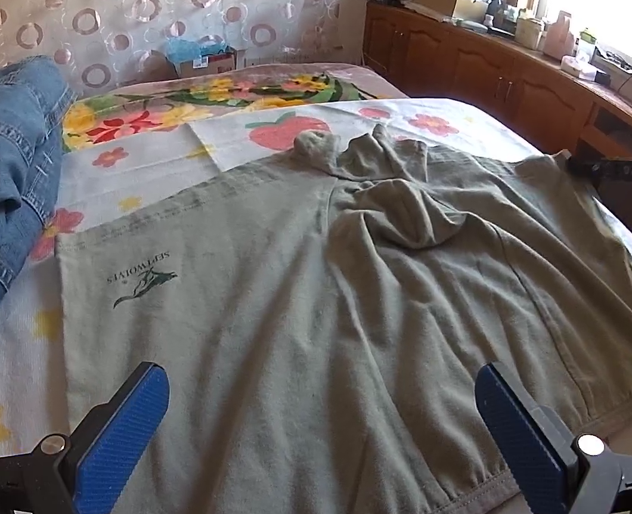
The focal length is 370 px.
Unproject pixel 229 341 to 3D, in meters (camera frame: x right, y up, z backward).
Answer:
(-0.040, -0.039, -0.167)

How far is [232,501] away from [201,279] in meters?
0.120

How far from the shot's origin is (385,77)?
1.939 m

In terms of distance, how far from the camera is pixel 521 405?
0.248 feet

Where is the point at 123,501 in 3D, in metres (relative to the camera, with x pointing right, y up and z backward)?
(-0.076, -0.095, -0.107)

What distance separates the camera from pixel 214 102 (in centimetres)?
99.5

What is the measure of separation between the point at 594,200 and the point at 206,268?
33.7cm

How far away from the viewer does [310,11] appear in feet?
5.675

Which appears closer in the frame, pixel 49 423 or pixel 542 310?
pixel 49 423

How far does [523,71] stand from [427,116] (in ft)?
3.946

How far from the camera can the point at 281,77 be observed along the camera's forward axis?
3.911 feet

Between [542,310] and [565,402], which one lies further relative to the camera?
[542,310]

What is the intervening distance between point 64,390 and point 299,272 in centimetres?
13.6

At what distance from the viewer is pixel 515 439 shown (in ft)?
0.241

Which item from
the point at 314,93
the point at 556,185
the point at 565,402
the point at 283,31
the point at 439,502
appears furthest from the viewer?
the point at 283,31

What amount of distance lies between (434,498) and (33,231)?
275mm

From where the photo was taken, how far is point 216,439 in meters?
0.133

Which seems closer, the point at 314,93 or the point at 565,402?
the point at 565,402

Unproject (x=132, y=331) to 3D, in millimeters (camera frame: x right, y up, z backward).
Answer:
(-92, -37, -166)

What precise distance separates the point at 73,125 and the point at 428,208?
1.088 meters

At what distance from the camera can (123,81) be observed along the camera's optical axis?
1581 millimetres

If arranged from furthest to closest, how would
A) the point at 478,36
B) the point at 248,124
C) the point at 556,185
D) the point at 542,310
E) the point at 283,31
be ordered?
1. the point at 283,31
2. the point at 478,36
3. the point at 248,124
4. the point at 556,185
5. the point at 542,310

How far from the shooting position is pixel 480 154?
1.077 feet
